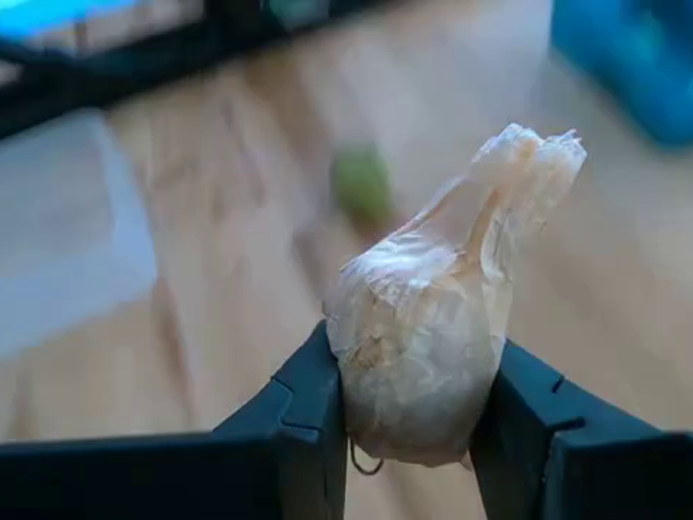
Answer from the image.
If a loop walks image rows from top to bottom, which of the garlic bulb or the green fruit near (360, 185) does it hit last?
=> the garlic bulb
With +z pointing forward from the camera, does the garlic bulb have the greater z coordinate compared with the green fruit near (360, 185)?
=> no
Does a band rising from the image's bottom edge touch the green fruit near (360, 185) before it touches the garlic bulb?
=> no
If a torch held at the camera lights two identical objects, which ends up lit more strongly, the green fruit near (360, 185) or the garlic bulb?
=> the garlic bulb
